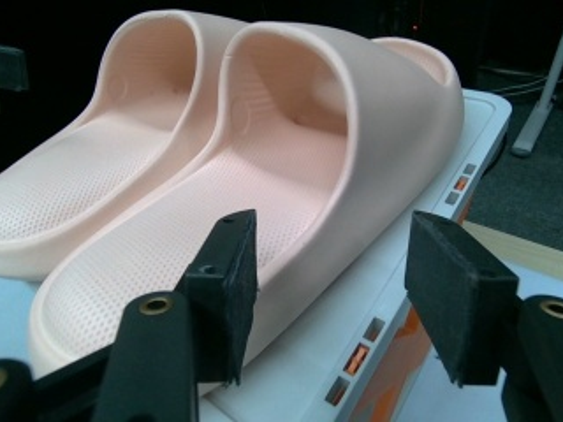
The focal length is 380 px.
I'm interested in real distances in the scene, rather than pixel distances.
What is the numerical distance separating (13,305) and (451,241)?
473mm

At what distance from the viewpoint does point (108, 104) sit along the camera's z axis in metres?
0.25

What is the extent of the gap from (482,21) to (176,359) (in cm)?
154.9

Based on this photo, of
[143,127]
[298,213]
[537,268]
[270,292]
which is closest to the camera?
[270,292]

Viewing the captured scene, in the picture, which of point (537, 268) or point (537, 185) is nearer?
point (537, 268)

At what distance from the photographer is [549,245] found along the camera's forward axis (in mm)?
1169

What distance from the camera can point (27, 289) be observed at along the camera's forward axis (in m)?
0.43

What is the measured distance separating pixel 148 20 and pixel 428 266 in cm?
20.4

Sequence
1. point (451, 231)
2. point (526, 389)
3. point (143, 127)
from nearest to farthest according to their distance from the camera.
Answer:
point (526, 389) → point (451, 231) → point (143, 127)

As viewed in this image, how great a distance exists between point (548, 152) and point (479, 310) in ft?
5.76

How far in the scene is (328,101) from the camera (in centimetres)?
23.3

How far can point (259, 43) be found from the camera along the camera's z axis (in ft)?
0.59

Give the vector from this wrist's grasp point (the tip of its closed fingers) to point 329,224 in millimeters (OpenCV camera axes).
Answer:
(5, -2, 31)

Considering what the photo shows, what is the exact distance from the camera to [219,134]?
0.19 m

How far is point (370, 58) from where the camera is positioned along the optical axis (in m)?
0.16

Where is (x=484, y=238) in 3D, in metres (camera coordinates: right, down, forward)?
(0.217, 0.029, 0.400)

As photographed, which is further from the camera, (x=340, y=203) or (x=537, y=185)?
(x=537, y=185)

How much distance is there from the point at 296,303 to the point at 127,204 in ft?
0.32

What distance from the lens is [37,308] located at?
138mm

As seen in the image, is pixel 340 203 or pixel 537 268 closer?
pixel 340 203

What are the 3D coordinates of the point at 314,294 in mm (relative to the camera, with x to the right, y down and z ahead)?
(13, 32, 146)

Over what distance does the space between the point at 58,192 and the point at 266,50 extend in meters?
0.12

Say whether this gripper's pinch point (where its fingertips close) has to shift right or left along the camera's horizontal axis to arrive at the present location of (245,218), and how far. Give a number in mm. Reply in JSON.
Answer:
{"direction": "left", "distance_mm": 22}

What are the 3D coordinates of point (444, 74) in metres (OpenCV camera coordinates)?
(0.091, -0.077, 0.211)

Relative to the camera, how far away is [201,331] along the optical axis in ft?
0.24

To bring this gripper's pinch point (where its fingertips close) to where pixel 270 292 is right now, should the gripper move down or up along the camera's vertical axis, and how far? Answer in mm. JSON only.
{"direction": "down", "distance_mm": 22}

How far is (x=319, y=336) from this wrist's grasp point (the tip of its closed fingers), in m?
0.05
